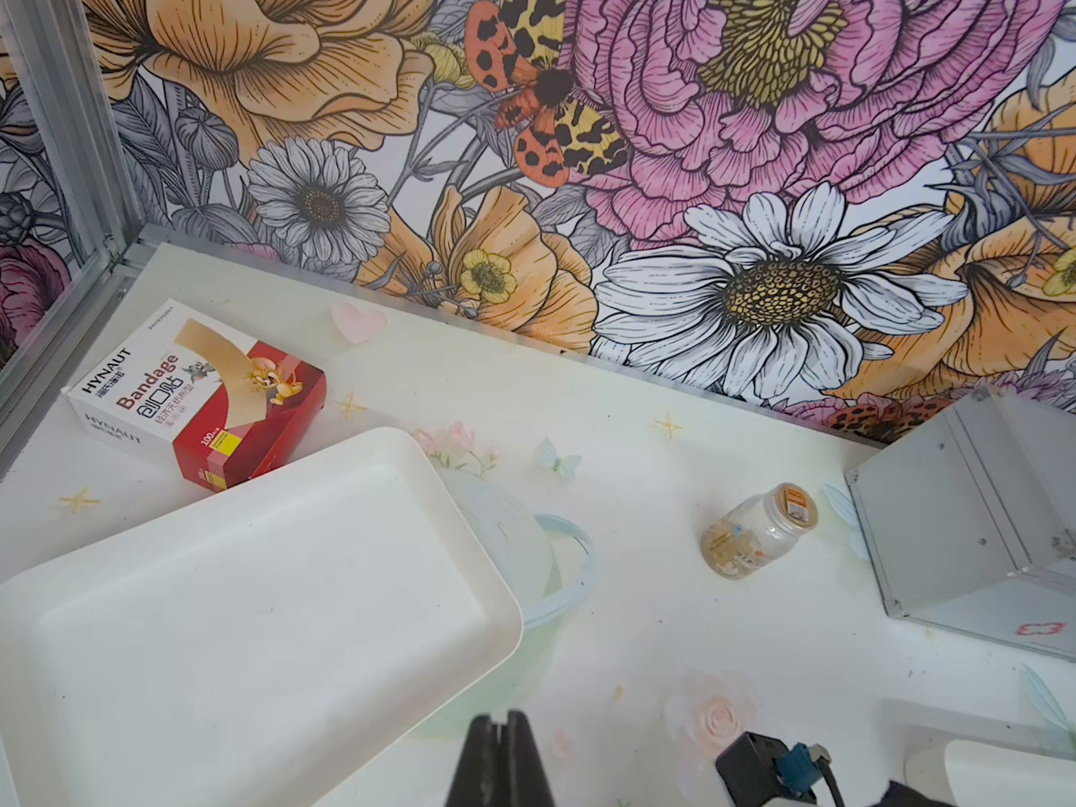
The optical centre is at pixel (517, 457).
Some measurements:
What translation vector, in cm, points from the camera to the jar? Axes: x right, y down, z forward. 21.3, 6.0, 43.3
